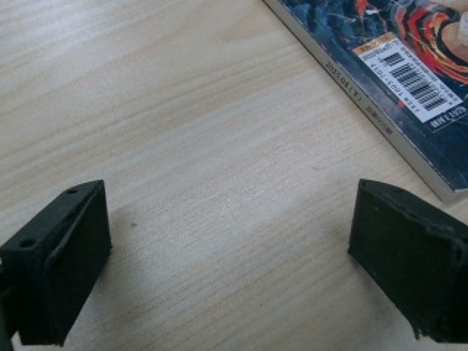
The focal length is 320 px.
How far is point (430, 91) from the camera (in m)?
0.12
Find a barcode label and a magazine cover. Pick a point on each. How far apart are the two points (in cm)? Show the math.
Barcode label: at (397, 66), depth ~ 12.5 cm
Magazine cover: at (419, 54), depth ~ 12.8 cm
Difference across the image ~ 1.2 cm
Depth difference = 12.8 - 12.5 = 0.3 cm
Distance = sqrt(difference across the image**2 + depth difference**2) = sqrt(1.2**2 + 0.3**2) = 1.2 cm
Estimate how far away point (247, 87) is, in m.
0.13
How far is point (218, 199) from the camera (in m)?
0.11
